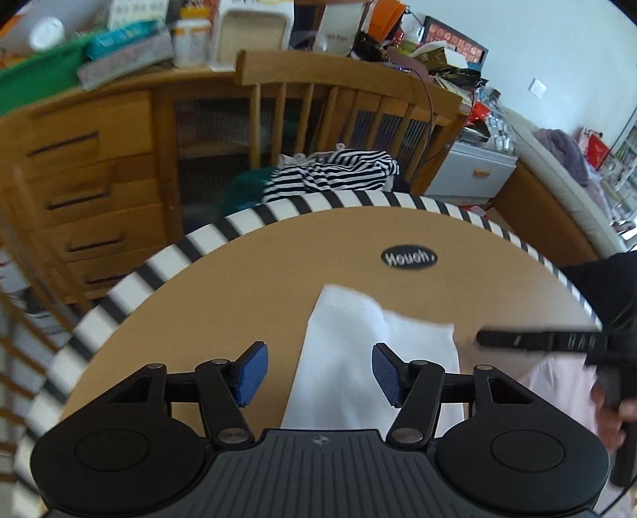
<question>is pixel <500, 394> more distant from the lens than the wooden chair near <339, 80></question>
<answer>no</answer>
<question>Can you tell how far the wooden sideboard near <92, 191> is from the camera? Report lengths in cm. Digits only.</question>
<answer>46.3</answer>
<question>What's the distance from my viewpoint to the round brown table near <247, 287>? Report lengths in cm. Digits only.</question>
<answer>24.7</answer>
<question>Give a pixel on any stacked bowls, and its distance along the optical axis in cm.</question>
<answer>not found</answer>
